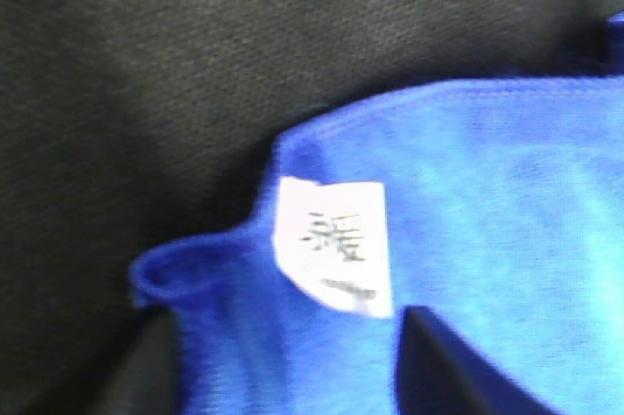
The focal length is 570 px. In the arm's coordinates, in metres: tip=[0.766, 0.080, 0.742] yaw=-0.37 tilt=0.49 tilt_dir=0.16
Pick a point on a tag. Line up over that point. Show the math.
Tag: pixel (336, 246)
Going straight down, the gripper lands at: (284, 348)
Offset right in the picture ≈ 0.013 m
Offset up in the picture ≈ 0.020 m
Picture right, in the arm's axes = (cos(yaw), sin(yaw)) = (cos(-0.37), sin(-0.37)) = (0.932, -0.362)
Picture up, in the arm's axes = (-sin(yaw), cos(yaw)) = (0.362, 0.932)
Move = offset right × picture right + offset up × picture up = 0.013 × (0.932, -0.362) + 0.020 × (0.362, 0.932) = (0.019, 0.014) m
New position = tip + move = (0.766, 0.080) + (0.019, 0.014) = (0.785, 0.094) m
Distance to move = √(0.019² + 0.014²) = 0.024 m
Lined up before moving (within 0.02 m)? 0.024 ≥ 0.02, so no
